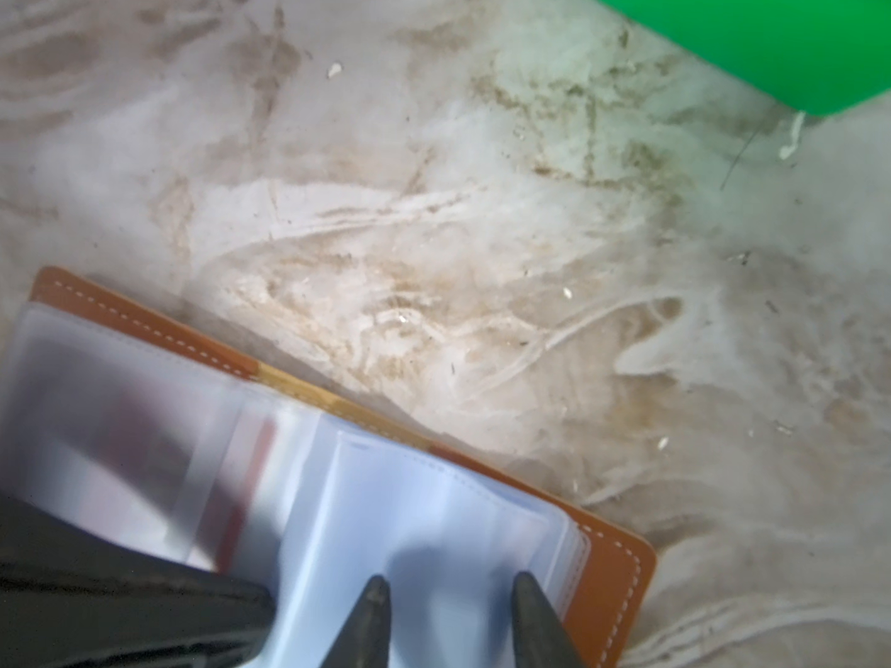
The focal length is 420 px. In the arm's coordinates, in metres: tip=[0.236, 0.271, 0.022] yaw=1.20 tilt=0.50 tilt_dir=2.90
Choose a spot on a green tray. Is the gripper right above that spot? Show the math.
Green tray: pixel (823, 44)
Going straight down, the gripper lands at: (455, 594)
Offset right in the picture ≈ 0.070 m
Offset up in the picture ≈ 0.105 m
Picture right, in the arm's axes = (cos(yaw), sin(yaw)) = (cos(1.20), sin(1.20)) = (0.362, 0.932)
Picture up, in the arm's axes = (-sin(yaw), cos(yaw)) = (-0.932, 0.362)
Move = offset right × picture right + offset up × picture up = 0.070 × (0.362, 0.932) + 0.105 × (-0.932, 0.362) = (-0.073, 0.103) m
Goal = tip + move = (0.236, 0.271) + (-0.073, 0.103) = (0.163, 0.374) m
Distance to move = √((-0.073)² + 0.103²) = 0.126 m
Lined up (within 0.02 m)? 0.126 ≥ 0.02, so no
